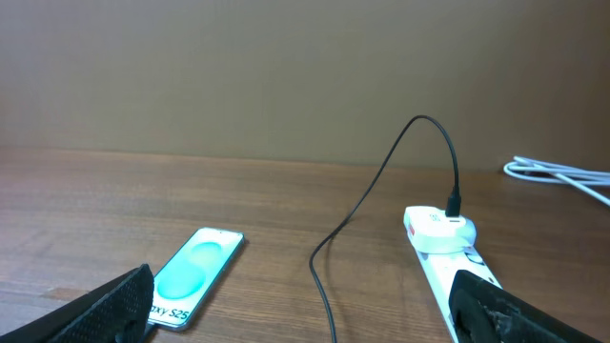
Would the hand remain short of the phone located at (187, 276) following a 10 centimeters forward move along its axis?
yep

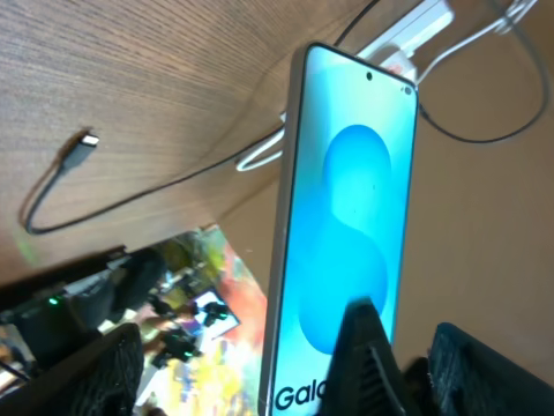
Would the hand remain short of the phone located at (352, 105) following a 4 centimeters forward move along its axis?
yep

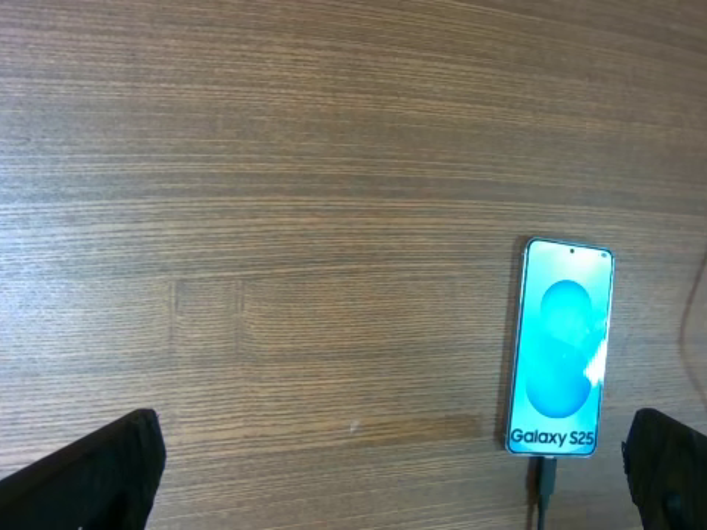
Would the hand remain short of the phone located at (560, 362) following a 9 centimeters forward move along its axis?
yep

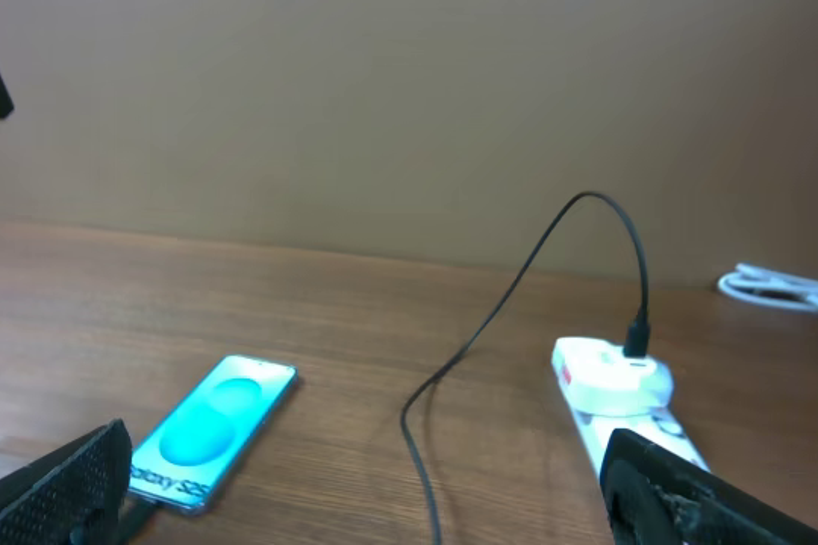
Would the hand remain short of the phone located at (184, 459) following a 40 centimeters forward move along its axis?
nope

